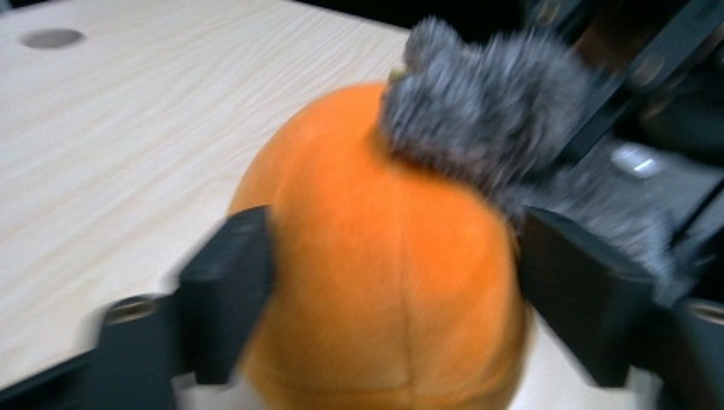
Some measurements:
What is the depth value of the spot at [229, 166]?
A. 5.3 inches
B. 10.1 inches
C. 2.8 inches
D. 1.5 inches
B

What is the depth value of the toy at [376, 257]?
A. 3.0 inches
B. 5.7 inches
A

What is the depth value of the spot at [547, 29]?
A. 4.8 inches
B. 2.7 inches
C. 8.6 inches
A

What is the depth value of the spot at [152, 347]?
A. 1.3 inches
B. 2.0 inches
B

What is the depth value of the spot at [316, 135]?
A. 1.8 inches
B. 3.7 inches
B

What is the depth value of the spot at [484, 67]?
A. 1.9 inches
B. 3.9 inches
B

